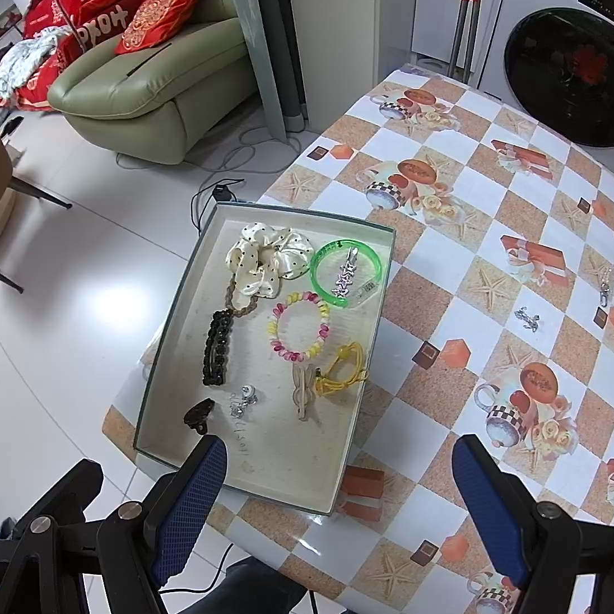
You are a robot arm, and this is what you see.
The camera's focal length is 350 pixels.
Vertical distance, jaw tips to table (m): 0.210
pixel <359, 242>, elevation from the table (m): 0.015
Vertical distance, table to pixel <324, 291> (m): 0.017
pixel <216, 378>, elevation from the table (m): 0.018
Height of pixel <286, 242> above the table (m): 0.022
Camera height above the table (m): 0.344
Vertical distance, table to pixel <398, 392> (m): 0.000
